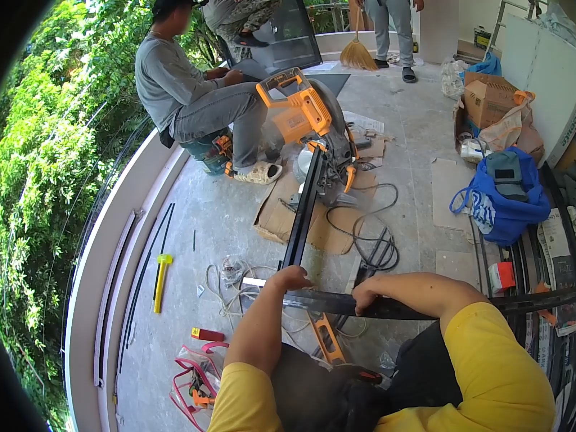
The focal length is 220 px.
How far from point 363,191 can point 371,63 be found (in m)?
1.397

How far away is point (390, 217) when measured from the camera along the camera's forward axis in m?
0.795

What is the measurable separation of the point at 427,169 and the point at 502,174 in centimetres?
37.1

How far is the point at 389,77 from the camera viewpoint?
4.533ft

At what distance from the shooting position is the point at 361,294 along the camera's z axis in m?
0.501

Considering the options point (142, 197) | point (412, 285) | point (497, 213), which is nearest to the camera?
point (412, 285)

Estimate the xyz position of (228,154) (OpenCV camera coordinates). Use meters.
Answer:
(-0.315, -0.319, 1.101)

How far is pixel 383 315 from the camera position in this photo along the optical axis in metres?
0.531

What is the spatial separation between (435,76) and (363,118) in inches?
38.05

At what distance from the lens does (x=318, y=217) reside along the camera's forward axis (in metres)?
0.885

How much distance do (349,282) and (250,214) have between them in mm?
554

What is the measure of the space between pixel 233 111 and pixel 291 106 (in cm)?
28.4

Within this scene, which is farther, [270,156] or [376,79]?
[376,79]

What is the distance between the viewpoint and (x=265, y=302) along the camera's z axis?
0.423m

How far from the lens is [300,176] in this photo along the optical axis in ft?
3.218

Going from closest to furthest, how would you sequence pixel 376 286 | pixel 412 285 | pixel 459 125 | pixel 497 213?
pixel 412 285 → pixel 376 286 → pixel 497 213 → pixel 459 125

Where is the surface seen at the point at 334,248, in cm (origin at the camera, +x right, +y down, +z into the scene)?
(17.1, 12.2, 80.3)

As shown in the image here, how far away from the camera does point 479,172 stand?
1.895ft

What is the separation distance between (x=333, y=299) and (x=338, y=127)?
1.807ft

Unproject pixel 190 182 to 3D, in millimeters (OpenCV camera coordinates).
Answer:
(-622, -208, 1297)

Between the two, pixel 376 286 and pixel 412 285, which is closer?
pixel 412 285

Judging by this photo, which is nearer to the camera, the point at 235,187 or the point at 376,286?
the point at 376,286

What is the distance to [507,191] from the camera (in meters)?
0.481
